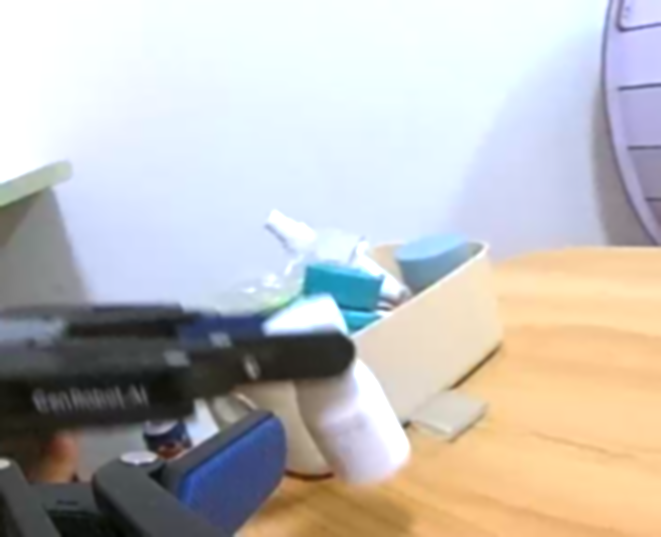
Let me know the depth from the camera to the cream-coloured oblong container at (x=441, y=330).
About 40.9 centimetres.
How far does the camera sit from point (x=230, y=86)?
Maybe 99.7 centimetres.
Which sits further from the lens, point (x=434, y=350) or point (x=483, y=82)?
Point (x=483, y=82).
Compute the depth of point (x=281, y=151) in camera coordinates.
Estimated at 104.7 centimetres.
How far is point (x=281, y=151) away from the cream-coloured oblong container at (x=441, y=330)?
Close to 69.0 centimetres.
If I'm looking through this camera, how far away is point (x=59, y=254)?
Somewhere near 92.0 centimetres.
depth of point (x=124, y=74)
Close to 92.5 centimetres.
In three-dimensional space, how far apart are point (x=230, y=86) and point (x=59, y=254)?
About 35.1 centimetres apart.
